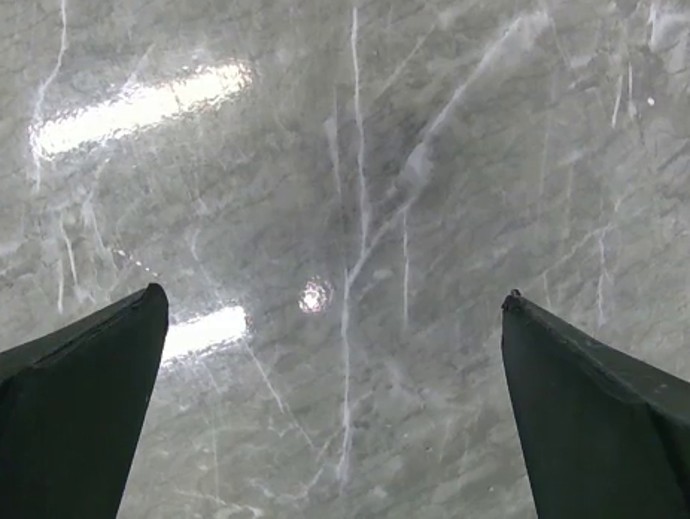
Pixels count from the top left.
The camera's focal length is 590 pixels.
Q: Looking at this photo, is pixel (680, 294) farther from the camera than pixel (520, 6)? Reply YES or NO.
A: YES.
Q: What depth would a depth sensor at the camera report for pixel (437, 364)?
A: Around 0.298 m.
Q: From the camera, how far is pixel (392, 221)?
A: Around 0.278 m.
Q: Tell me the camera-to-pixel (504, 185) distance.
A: Around 0.281 m.
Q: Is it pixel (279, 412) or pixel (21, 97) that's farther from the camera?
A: Pixel (279, 412).
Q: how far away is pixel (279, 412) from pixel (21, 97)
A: Around 0.185 m.
